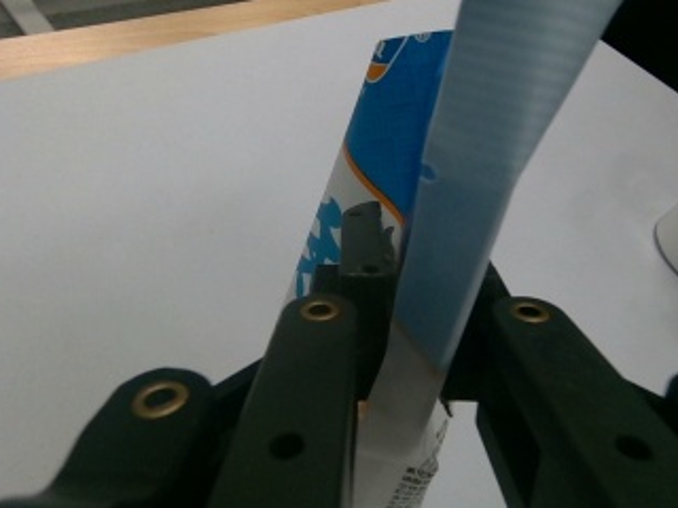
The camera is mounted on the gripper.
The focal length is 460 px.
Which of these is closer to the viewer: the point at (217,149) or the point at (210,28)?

the point at (217,149)

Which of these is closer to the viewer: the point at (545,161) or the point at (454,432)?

the point at (454,432)

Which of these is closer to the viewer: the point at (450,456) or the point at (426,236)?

the point at (426,236)

